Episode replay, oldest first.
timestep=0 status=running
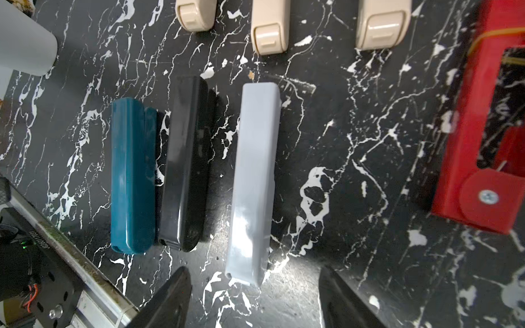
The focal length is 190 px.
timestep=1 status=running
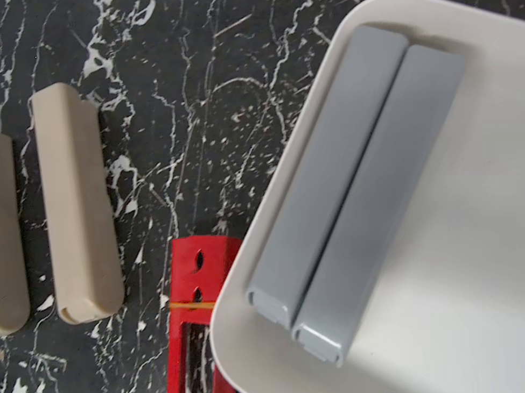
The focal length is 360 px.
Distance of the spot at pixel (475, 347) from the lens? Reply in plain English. 6.5in or so.
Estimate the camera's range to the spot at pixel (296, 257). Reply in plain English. Maybe 6.6in.
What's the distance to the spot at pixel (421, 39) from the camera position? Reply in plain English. 6.7in, roughly.
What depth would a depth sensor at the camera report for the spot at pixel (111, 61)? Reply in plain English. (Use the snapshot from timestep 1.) The depth is 11.0in.
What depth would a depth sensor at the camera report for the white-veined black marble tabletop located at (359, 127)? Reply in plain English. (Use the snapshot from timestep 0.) That's 5.9in.
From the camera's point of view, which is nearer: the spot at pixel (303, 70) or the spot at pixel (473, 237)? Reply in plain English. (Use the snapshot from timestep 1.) That would be the spot at pixel (473, 237).
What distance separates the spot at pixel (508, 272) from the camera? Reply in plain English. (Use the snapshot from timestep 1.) 6.5in.
